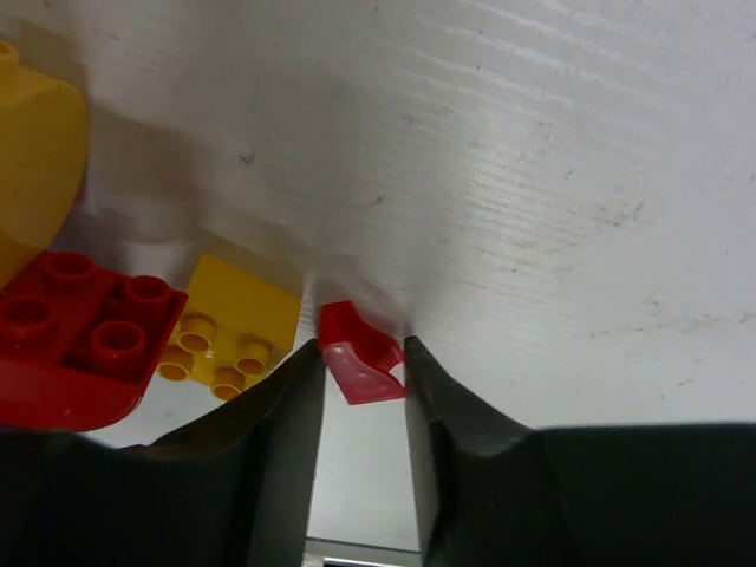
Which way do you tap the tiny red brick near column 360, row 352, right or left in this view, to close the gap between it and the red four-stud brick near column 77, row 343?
left
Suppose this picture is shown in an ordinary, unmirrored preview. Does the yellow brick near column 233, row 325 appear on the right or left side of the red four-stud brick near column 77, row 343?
right
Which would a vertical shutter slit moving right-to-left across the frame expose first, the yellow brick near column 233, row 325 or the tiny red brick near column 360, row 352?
the tiny red brick
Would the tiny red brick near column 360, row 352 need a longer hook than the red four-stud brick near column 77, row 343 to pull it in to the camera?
yes
